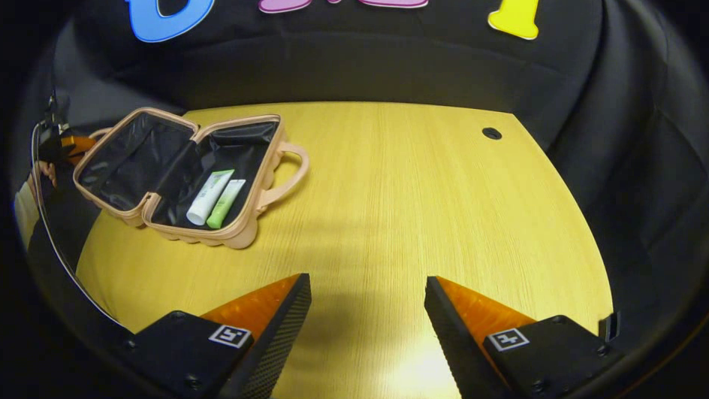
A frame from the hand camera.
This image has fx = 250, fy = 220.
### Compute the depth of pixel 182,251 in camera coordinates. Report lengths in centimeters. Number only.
35

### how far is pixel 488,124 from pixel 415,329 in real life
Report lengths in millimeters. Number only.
592

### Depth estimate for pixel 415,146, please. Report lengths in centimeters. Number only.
51

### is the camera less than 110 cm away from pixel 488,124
Yes

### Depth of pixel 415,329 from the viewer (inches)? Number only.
10

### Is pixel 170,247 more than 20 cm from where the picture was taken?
Yes

